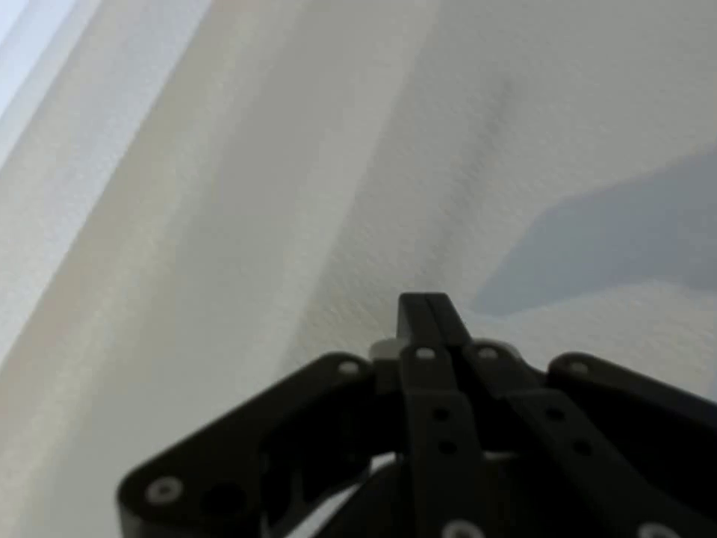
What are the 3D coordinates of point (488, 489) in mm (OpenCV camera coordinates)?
(18, 31, 79)

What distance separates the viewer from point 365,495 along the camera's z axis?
0.088m

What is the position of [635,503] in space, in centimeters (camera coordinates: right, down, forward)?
(3.7, 3.2, 7.7)

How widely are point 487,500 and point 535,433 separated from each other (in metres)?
0.023

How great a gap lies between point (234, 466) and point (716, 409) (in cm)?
9.2

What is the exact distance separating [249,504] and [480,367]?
61 millimetres

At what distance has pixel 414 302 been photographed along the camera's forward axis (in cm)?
16.0

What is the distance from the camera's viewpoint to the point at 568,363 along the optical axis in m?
0.125

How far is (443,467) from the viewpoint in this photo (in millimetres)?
85

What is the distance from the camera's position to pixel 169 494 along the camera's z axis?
83 mm

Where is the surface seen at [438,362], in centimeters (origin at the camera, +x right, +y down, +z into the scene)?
(1.8, 2.1, 12.6)

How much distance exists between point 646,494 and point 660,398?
40 mm

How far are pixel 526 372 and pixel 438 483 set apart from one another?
0.173 ft

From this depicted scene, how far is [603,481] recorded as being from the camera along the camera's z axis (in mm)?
82

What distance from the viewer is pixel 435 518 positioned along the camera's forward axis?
7.3 cm

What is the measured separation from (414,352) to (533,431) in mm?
39

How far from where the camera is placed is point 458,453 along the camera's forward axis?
3.49 inches

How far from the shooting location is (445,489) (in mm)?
78
